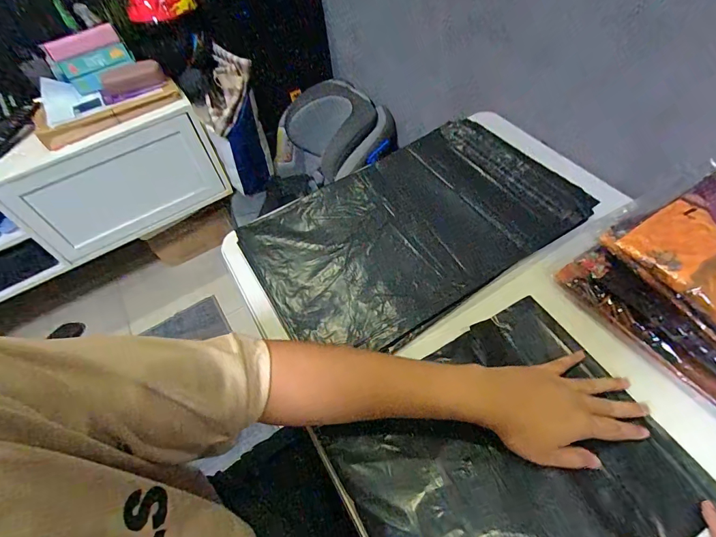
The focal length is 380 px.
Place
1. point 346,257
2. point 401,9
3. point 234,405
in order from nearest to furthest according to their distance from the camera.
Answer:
point 234,405, point 346,257, point 401,9

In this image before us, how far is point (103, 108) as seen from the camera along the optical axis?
3.570 ft

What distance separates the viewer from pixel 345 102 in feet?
3.902

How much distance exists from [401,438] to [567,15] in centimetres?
66.5

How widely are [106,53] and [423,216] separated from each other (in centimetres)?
110.1

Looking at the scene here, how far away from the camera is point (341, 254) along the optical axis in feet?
1.914

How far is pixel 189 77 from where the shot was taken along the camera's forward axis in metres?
1.267

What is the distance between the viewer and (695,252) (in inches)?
15.78

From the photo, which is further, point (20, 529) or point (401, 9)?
point (401, 9)

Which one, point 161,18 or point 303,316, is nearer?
point 303,316

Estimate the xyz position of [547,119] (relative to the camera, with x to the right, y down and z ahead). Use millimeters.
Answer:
(359, -283, 723)

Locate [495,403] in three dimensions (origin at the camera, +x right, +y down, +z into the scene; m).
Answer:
(0.137, 0.135, 0.380)

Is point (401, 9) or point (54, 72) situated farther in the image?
point (54, 72)

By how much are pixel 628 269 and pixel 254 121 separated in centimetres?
102.6

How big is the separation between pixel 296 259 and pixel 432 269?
20.6cm

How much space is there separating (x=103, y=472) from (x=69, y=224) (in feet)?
3.879

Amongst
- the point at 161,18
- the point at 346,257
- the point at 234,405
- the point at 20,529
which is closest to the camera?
the point at 20,529

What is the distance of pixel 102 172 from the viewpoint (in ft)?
3.812

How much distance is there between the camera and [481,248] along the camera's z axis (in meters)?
0.572

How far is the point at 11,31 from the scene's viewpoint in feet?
3.824

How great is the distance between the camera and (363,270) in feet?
1.854

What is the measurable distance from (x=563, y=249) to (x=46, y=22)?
1657 millimetres

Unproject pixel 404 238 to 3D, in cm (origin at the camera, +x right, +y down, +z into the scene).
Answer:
(7.1, -4.6, 58.9)
